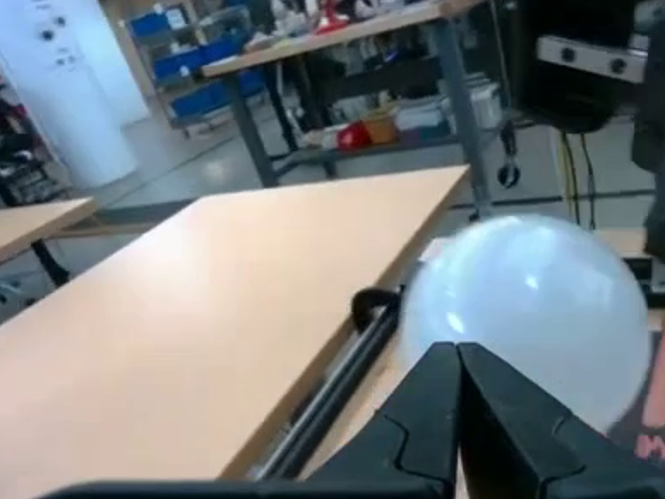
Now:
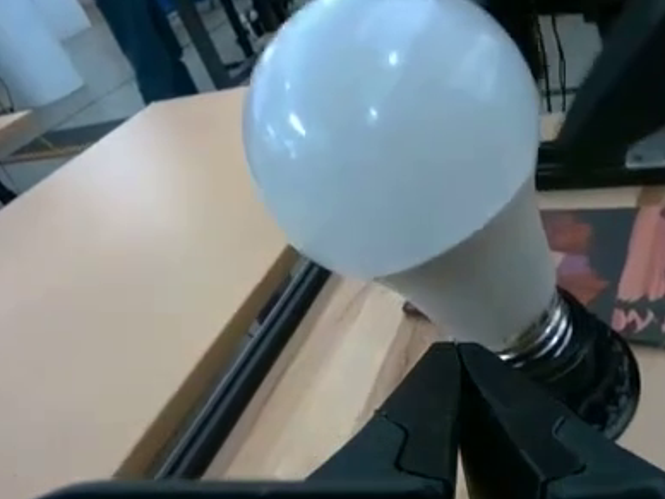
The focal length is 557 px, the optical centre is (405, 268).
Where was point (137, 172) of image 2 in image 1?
[185, 262]
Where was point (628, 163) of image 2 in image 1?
[653, 288]
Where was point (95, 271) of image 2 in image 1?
[139, 359]
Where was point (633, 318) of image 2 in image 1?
[658, 445]
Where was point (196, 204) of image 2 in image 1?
[238, 299]
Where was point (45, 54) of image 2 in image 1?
[106, 139]
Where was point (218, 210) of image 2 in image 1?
[259, 305]
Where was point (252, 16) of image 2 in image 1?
[298, 113]
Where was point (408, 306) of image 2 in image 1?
hidden
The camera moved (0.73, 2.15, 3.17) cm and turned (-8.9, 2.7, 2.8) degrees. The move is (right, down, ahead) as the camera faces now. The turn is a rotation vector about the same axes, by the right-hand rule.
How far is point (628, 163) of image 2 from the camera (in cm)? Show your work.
In image 1: (653, 288)
Lens distortion: small
With the camera's turn undone = (653, 288) rotated by (8.9, -2.7, -2.8) degrees = (623, 190)
Disparity in y = 190 − 163 = 27 px
Pixels from centre = 190 − 268 = -78 px
Depth = (focal length × move down − pixels from centre × move ahead) / disparity = (557 × 2.15 − (-78) × 3.17) / 27 = (1197.55 − (-247.26)) / 27 = 1444.81 / 27 = 53.5 cm
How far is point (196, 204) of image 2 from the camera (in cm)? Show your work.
In image 1: (238, 299)
Lens distortion: small
With the camera's turn undone = (238, 299) rotated by (8.9, -2.7, -2.8) degrees = (208, 221)
Disparity in y = 221 − 204 = 17 px
Pixels from centre = 221 − 268 = -47 px
Depth = (focal length × move down − pixels from centre × move ahead) / disparity = (557 × 2.15 − (-47) × 3.17) / 17 = (1197.55 − (-148.99)) / 17 = 1346.54 / 17 = 79.2 cm
